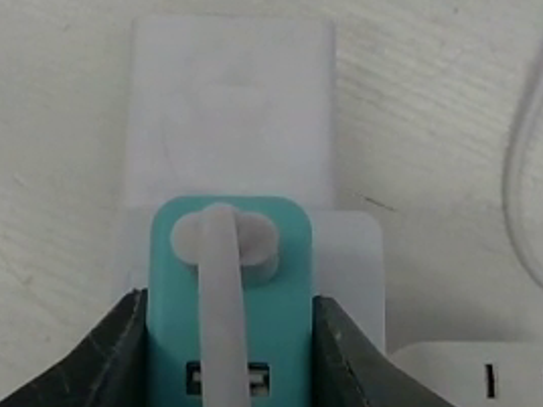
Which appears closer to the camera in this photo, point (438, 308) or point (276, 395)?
point (276, 395)

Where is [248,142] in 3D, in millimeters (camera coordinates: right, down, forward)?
(-6, -15, 196)

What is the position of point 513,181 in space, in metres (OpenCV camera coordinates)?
(0.070, -0.006, 0.232)

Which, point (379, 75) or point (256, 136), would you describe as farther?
point (379, 75)

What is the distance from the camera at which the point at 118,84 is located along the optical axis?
236 mm

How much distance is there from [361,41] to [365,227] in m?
0.081

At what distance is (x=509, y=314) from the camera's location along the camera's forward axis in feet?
0.776

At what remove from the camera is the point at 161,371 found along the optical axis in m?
0.103

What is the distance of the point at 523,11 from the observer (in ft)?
0.757

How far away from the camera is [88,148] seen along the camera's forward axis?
0.237 meters

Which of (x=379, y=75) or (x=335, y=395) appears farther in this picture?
(x=379, y=75)

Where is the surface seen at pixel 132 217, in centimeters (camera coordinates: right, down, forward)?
(-3.1, 0.3, 17.8)

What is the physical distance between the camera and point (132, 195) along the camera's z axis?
194 mm

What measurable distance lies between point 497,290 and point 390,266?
0.106 feet

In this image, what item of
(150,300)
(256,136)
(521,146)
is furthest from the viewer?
(521,146)

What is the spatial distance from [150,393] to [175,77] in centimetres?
12.0

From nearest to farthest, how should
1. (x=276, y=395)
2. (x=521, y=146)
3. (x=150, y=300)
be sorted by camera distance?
1. (x=276, y=395)
2. (x=150, y=300)
3. (x=521, y=146)

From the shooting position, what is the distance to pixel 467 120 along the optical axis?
0.233 meters

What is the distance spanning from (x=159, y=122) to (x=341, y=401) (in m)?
0.118

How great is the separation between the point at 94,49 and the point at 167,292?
0.432 feet

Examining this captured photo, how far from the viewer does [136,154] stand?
19.7cm

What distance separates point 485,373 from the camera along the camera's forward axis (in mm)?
223

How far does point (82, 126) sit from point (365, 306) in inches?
4.46
